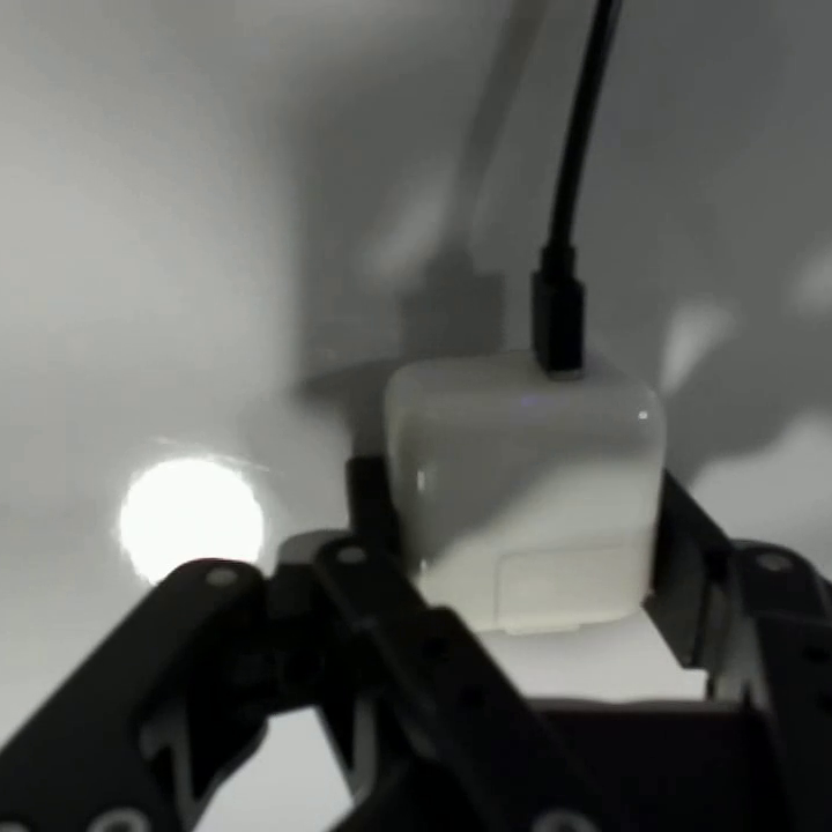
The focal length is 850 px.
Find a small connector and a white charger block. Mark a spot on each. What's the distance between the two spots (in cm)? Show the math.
Small connector: at (559, 304), depth: about 13.9 cm
White charger block: at (524, 452), depth: about 13.8 cm
Offset across the image: about 2.5 cm
Depth offset = 13.9 - 13.8 = 0.1 cm
Distance = sqrt(offset across the image^2 + depth offset^2) = sqrt(2.5^2 + 0.1^2) = 2.5 cm
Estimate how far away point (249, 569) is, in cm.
11.9
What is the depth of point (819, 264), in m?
0.155
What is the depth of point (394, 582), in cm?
11.7
